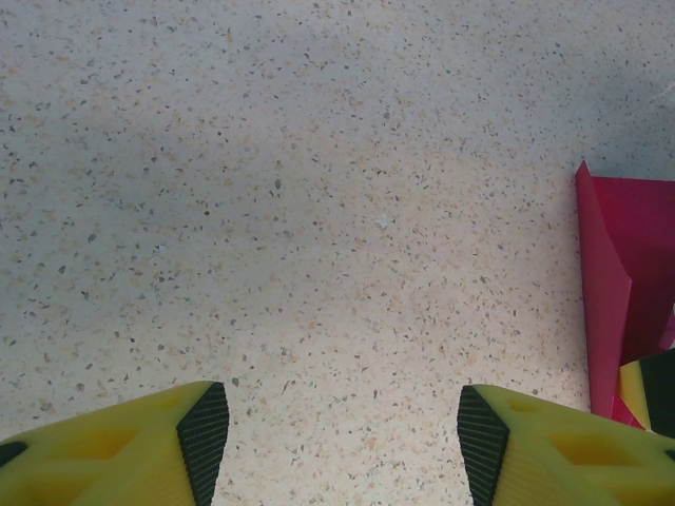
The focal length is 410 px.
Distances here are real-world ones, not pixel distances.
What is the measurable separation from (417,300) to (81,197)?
182mm

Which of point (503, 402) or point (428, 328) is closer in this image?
point (503, 402)

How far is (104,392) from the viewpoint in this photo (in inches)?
7.17

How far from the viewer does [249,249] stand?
21.5 cm

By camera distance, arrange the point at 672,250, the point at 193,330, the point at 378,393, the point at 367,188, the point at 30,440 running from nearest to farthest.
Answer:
the point at 30,440, the point at 193,330, the point at 378,393, the point at 367,188, the point at 672,250

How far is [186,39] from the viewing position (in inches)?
9.01

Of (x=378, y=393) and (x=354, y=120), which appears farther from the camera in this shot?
(x=354, y=120)

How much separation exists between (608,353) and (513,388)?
0.199ft

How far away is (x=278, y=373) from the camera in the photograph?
20.6 cm

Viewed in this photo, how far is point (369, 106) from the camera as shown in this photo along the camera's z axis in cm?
25.5

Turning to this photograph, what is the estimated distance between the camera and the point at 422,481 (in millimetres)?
216

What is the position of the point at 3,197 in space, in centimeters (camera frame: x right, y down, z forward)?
(-15.3, -2.5, 18.6)

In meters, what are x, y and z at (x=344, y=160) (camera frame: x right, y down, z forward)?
(0.004, -0.054, 0.242)

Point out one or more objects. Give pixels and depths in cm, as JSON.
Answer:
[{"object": "paper plane", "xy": [616, 286], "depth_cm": 24.1}]

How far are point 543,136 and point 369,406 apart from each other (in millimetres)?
224

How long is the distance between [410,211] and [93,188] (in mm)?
171

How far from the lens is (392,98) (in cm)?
26.1

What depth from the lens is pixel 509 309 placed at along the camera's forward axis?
0.254 m
